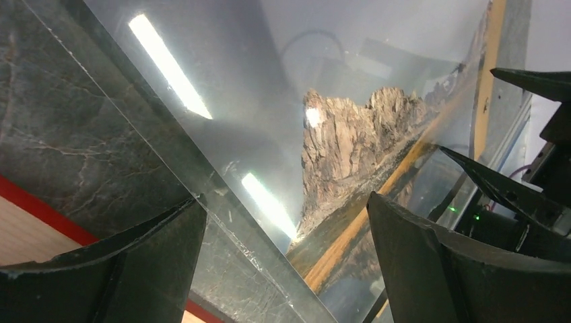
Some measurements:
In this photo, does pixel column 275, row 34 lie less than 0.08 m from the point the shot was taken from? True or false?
False.

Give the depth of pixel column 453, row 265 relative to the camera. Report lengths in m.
About 0.072 m.

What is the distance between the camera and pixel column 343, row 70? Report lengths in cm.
About 17.5 cm.

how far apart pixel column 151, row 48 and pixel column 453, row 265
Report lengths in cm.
About 12.3 cm.

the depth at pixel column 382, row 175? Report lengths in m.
About 0.248 m.

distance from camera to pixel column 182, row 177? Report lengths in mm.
About 141 mm.

